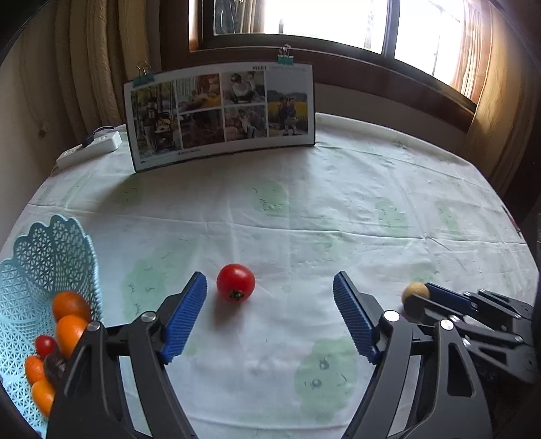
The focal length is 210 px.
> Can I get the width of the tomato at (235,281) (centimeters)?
Looks like 2.7 centimeters.
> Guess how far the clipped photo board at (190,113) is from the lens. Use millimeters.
The clipped photo board at (190,113) sits about 250 millimeters away.
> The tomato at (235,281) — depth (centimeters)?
The depth is 13.8 centimeters.
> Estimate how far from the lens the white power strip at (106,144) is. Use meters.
Estimated at 0.305 meters.
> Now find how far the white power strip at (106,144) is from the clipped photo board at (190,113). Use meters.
Estimated: 0.228 meters.
